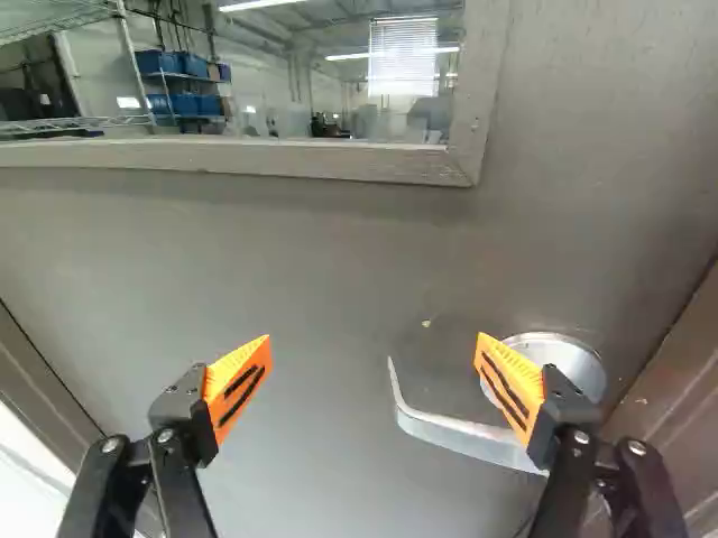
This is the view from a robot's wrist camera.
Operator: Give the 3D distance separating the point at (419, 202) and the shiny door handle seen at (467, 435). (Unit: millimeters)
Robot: They're about 156 millimeters apart.
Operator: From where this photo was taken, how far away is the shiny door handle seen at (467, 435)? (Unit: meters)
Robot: The camera is 0.173 meters from the shiny door handle seen at (467, 435).
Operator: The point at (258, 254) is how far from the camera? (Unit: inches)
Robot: Somewhere near 9.7 inches.
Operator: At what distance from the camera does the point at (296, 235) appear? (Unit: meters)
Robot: About 0.224 meters.
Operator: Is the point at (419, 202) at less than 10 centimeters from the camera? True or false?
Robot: False.
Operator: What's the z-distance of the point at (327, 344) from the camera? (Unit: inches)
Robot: I'd estimate 10.8 inches.
